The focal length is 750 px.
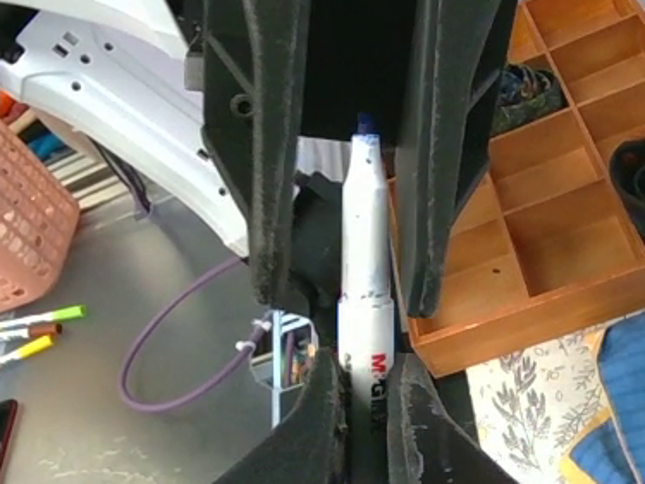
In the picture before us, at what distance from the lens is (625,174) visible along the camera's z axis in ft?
1.685

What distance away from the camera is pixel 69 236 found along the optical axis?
0.896m

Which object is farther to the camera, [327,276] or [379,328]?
[327,276]

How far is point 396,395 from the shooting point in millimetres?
114

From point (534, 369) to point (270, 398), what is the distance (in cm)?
22.1

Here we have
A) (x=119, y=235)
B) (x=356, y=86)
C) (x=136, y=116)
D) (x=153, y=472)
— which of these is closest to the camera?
(x=356, y=86)

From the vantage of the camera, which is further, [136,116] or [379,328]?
[136,116]

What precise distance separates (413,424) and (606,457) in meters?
0.401

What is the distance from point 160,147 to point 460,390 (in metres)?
0.275

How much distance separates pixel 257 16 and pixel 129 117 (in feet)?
1.200

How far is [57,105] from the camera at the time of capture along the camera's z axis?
481 mm

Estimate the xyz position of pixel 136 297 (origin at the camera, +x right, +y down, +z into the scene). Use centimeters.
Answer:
(-19.0, 5.8, 78.4)

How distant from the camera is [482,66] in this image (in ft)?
0.559

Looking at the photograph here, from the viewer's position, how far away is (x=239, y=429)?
0.614 m

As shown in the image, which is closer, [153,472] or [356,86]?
[356,86]

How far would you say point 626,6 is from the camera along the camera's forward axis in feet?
2.151

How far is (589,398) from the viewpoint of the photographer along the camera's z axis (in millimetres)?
492

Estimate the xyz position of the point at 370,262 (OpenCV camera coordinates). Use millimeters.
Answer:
(9, 4, 128)

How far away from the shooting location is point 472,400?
21.09 inches

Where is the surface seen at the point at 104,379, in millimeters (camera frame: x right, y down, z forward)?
(-209, 134, 731)

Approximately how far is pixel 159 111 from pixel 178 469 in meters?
0.304

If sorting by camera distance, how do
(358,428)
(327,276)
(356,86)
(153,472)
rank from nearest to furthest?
(358,428)
(356,86)
(327,276)
(153,472)

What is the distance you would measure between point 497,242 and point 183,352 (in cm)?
31.1
